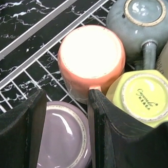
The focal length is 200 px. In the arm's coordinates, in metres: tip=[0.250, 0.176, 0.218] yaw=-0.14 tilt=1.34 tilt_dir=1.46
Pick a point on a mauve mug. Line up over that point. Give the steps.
Mauve mug: at (62, 150)
Where the gripper would land: (75, 116)
Error right in the image ≈ -0.013 m
Error up in the image ≈ -0.033 m
Image right, in the arm's axes = (cos(yaw), sin(yaw)) = (cos(-0.14), sin(-0.14)) = (0.990, -0.140)
Image up, in the arm's axes = (-sin(yaw), cos(yaw)) = (0.140, 0.990)
Move = error right * image right + error up * image up = -0.013 * (0.990, -0.140) + (-0.033) * (0.140, 0.990) = (-0.017, -0.031) m
Target = tip + move = (0.250, 0.176) + (-0.017, -0.031) = (0.233, 0.145) m
Distance to move = sqrt((-0.017)^2 + (-0.031)^2) = 0.035 m
Already lined up (within 0.02 m)? 0.035 >= 0.02, so no
